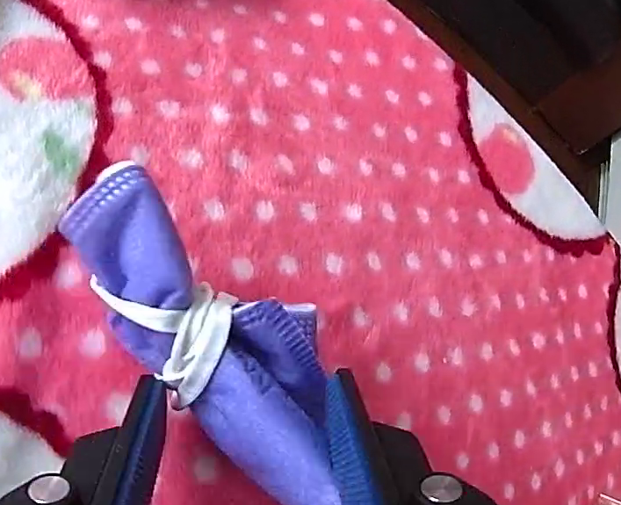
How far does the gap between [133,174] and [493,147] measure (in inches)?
6.52

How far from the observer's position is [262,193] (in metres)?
0.17

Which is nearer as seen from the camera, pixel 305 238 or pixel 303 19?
pixel 305 238

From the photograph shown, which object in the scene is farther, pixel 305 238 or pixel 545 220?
pixel 545 220

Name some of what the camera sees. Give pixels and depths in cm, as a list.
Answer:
- rolled purple face mask [191, 312]: 12.1 cm
- counter [331, 127]: 19.5 cm

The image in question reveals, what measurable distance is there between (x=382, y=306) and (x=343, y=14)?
124 millimetres

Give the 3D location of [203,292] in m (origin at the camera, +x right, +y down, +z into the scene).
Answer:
(-0.025, 0.009, 0.124)

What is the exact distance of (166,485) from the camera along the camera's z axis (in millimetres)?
124

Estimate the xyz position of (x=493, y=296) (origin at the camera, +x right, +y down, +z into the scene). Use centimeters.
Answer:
(7.2, 1.7, 20.4)

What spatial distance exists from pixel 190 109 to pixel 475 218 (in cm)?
11.9

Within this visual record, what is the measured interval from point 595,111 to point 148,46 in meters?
1.27

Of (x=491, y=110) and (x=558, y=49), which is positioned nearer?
(x=491, y=110)

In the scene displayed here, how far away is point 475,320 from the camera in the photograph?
19.4 cm

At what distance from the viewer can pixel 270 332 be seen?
0.12 m

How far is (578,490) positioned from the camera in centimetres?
19.3

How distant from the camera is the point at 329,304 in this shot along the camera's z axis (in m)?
0.17

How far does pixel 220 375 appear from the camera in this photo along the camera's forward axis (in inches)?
4.69

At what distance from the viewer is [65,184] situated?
0.14 metres
